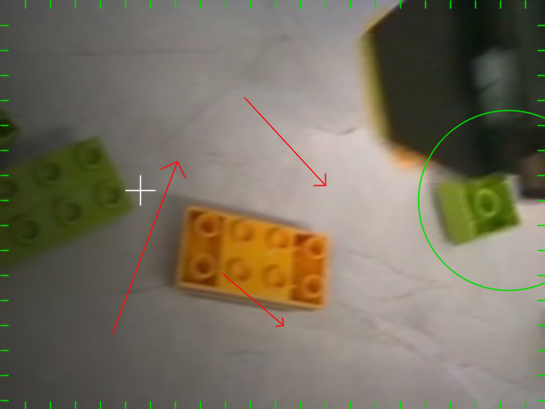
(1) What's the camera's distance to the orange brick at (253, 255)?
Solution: 324 millimetres.
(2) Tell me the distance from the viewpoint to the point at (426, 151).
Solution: 237 millimetres.
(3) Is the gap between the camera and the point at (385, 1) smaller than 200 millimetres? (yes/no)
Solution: No.
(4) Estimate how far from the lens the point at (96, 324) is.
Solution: 309 millimetres.
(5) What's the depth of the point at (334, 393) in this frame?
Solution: 345 millimetres.
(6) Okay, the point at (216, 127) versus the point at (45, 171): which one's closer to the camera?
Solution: The point at (45, 171).
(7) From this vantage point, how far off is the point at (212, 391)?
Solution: 322 millimetres.
